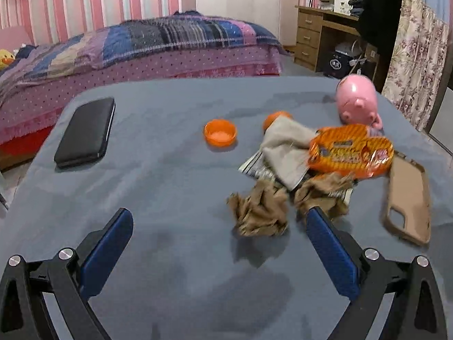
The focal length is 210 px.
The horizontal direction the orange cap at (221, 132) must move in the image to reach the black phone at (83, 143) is left.
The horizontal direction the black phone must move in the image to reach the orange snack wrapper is right.
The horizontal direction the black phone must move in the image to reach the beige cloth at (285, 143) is right.
